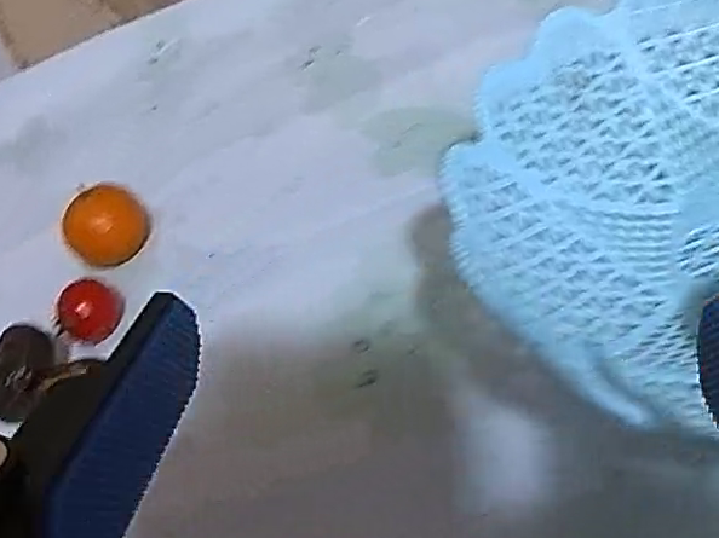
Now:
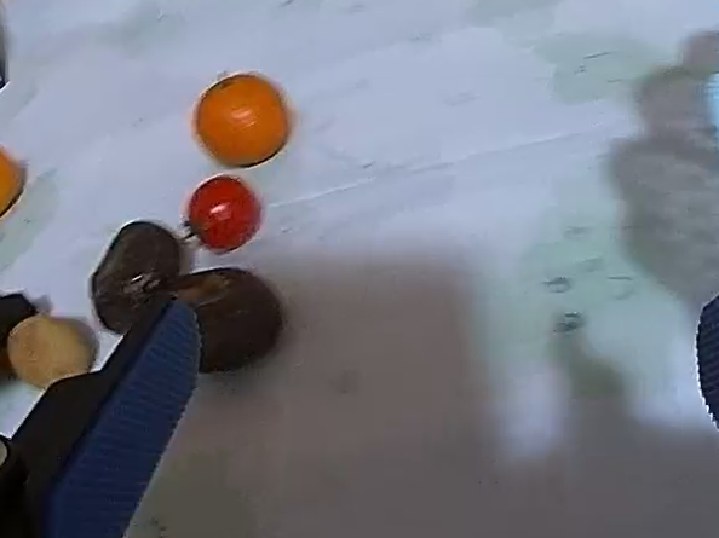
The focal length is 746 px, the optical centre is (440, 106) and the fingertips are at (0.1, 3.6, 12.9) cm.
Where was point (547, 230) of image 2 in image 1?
[354, 297]
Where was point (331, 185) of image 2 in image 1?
[181, 276]
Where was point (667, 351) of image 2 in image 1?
[452, 398]
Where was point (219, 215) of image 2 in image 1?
[82, 313]
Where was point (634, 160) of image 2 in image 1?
[435, 224]
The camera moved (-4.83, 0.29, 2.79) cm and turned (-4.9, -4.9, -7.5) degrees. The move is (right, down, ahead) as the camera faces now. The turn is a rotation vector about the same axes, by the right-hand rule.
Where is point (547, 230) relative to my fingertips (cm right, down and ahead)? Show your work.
Same point in image 1: (354, 297)
Lens distortion: small
Corrected for the turn = (354, 297) rotated by (4.9, 4.9, 7.5) degrees = (400, 221)
Shift in x = 400 − 547 = -147 px
Pixels from centre = 400 − 440 = -40 px
Depth = (focal length × move right − pixels from centre × move ahead) ÷ shift = (746 × (-4.83) − (-40) × 2.79) ÷ (-147) = (-3603.18 − (-111.6)) ÷ (-147) = -3491.58 ÷ (-147) = 23.8 cm
Right of the camera = (x − centre x) × depth ÷ focal length = (547 − 440) × 23.8 ÷ 746 = 3.4 cm
Down from the camera = (y − centre y) × depth ÷ focal length = (230 − 106) × 23.8 ÷ 746 = 4.0 cm
From the fingertips = (right, down, depth) − fingertips = (3.4, 4.0, 23.8) − (0.1, 3.6, 12.9) = (3.3, 0.4, 10.9) cm
Would the fingertips close on that exact spot? no
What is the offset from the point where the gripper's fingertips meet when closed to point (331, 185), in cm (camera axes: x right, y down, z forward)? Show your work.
Same point in image 1: (181, 276)
Lens distortion: too large to triangulate
Depth by eye ≈ 27.2 cm
Right of the camera = (x − centre x) × depth ÷ focal length = (331 − 440) × 27.2 ÷ 746 = -4.0 cm
Down from the camera = (y − centre y) × depth ÷ focal length = (185 − 106) × 27.2 ÷ 746 = 2.9 cm
From the fingertips = (right, down, depth) − fingertips = (-4.0, 2.9, 27.2) − (0.1, 3.6, 12.9) = (-4.1, -0.7, 14.3) cm
Would the fingertips close on that exact spot? no
